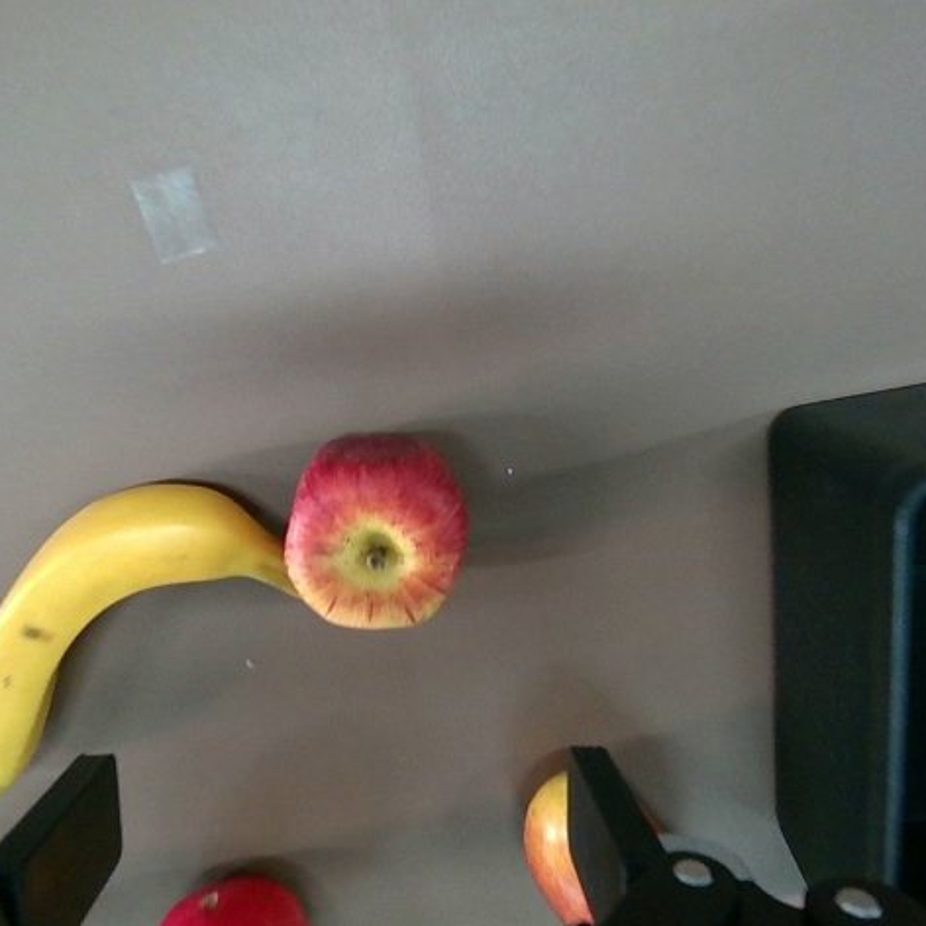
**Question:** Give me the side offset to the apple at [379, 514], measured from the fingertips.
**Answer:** right: 5 mm

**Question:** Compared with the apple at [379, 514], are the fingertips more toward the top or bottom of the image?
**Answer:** bottom

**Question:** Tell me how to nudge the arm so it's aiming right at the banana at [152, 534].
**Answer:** left: 81 mm / up: 31 mm

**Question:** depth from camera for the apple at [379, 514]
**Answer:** about 252 mm

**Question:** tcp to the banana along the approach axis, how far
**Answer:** about 123 mm

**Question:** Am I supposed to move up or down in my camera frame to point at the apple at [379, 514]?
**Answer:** up

